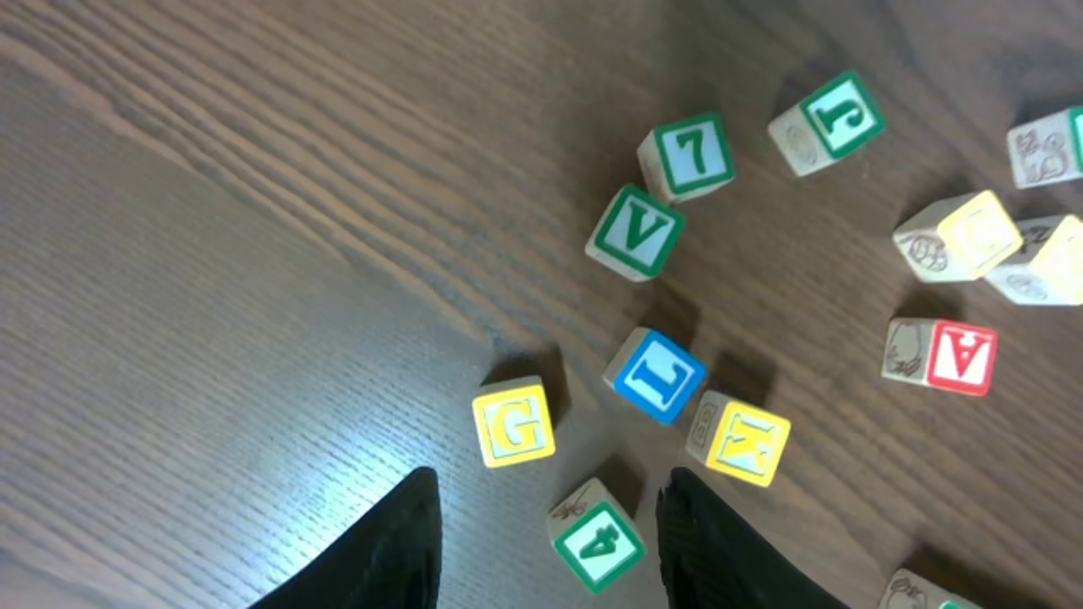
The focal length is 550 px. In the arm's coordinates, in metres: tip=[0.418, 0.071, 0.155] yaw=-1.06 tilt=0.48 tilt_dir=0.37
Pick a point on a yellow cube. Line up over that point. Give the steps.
Yellow cube: pixel (513, 422)
Spot straight below the gripper: (518, 394)
Gap right in the image ≈ -0.002 m
Gap up in the image ≈ -0.012 m
Image right, in the arm's axes = (cos(yaw), sin(yaw)) = (cos(-1.06), sin(-1.06)) = (0.489, -0.872)
Image up, in the arm's axes = (-sin(yaw), cos(yaw)) = (0.872, 0.489)
Move = gap right * image right + gap up * image up = -0.002 * (0.489, -0.872) + (-0.012) * (0.872, 0.489) = (-0.011, -0.004) m
Target = tip + move = (0.418, 0.071) + (-0.011, -0.004) = (0.407, 0.067) m
Length of the move = sqrt((-0.011)^2 + (-0.004)^2) = 0.012 m
Lined up already (within 0.02 m)? 0.012 < 0.02, so yes
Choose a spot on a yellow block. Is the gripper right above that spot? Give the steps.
Yellow block: pixel (753, 430)
Spot straight below the gripper: (518, 394)
Gap right in the image ≈ 0.099 m
Gap up in the image ≈ -0.015 m
Image right, in the arm's axes = (cos(yaw), sin(yaw)) = (cos(-1.06), sin(-1.06)) = (0.489, -0.872)
Image up, in the arm's axes = (-sin(yaw), cos(yaw)) = (0.872, 0.489)
Move = gap right * image right + gap up * image up = 0.099 * (0.489, -0.872) + (-0.015) * (0.872, 0.489) = (0.035, -0.094) m
Target = tip + move = (0.418, 0.071) + (0.035, -0.094) = (0.453, -0.023) m
Length of the move = sqrt(0.035^2 + (-0.094)^2) = 0.100 m
Lined up (within 0.02 m)? 0.100 >= 0.02, so no
